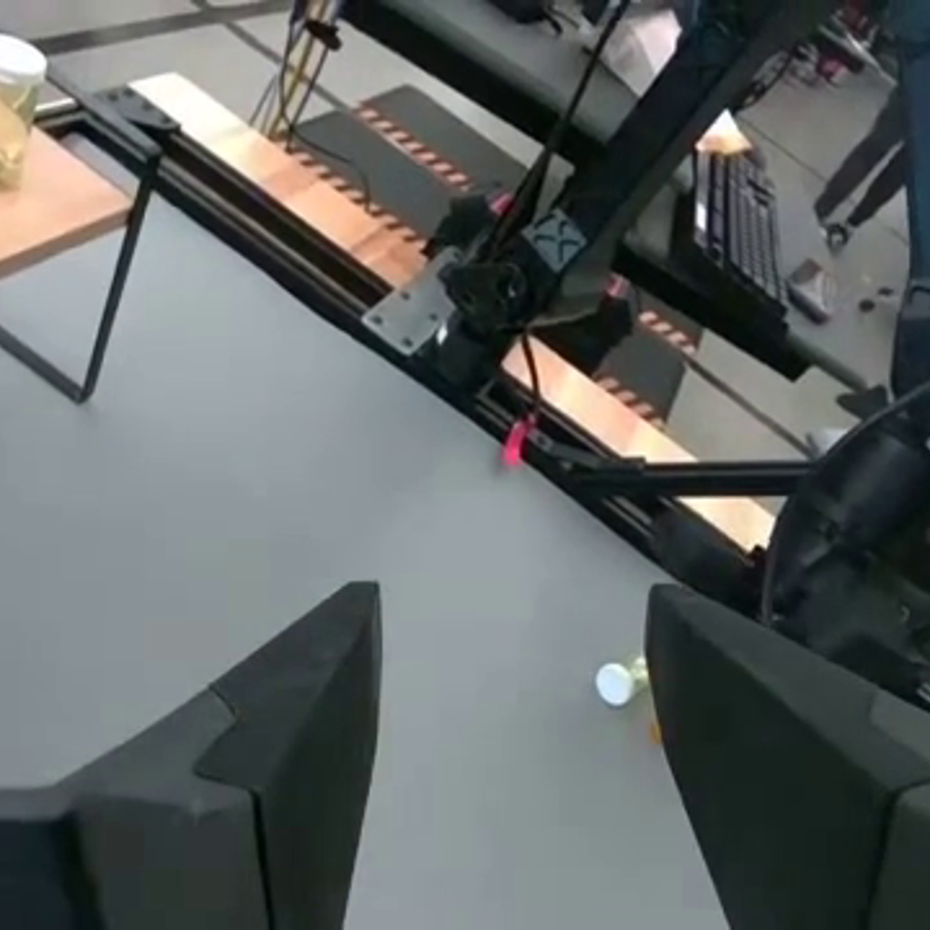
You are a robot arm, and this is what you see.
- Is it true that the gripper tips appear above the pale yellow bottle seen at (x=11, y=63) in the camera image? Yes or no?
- No.
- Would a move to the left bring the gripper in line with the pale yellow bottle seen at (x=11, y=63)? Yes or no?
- yes
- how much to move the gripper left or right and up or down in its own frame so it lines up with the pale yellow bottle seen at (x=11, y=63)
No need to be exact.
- The sideways and vertical offset from the gripper's axis to the pale yellow bottle seen at (x=11, y=63) is 19 centimeters left and 10 centimeters up.
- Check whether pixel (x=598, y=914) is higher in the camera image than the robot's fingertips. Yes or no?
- No.
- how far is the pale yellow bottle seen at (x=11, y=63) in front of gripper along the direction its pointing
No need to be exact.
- The fingertips would draw level with the pale yellow bottle seen at (x=11, y=63) after a forward move of 29 centimeters.
